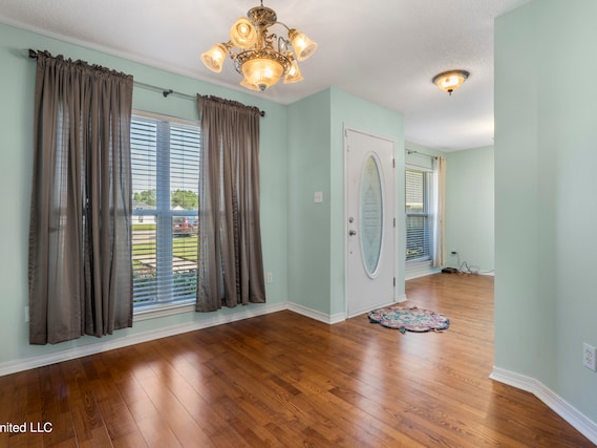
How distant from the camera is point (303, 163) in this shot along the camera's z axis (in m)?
3.78

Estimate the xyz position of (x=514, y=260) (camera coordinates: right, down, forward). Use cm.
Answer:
(149, 25, 211)

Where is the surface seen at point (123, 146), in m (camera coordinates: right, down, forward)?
(-1.54, -0.68, 2.66)

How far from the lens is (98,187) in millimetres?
2531

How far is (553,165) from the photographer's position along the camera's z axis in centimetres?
188

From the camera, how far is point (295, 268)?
3.88m

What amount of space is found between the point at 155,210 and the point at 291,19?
206cm

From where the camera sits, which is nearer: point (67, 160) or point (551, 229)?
point (551, 229)

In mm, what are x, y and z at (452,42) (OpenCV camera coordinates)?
(1289, -1516, 2556)

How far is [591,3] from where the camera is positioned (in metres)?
1.66

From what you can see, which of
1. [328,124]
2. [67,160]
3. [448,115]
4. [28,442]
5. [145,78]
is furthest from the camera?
[448,115]

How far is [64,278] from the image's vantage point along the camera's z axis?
236 cm

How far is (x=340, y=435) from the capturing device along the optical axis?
1.62 meters

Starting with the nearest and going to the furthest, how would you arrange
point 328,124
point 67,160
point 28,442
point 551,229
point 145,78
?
1. point 28,442
2. point 551,229
3. point 67,160
4. point 145,78
5. point 328,124

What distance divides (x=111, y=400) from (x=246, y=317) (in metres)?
1.74

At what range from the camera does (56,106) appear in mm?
2375

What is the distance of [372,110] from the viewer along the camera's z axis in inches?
155

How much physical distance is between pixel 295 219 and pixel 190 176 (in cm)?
138

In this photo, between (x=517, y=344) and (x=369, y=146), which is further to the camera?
(x=369, y=146)

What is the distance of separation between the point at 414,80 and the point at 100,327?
383cm

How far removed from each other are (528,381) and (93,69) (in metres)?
4.06

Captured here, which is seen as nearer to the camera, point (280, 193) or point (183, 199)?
point (183, 199)

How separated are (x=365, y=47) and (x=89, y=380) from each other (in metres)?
3.41
